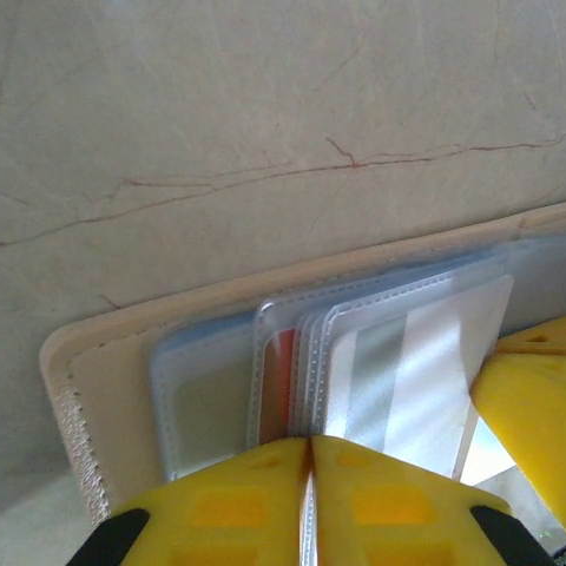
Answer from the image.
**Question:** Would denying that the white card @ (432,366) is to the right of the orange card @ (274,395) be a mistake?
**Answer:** yes

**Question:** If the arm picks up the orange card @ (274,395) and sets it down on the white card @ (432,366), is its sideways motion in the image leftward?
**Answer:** no

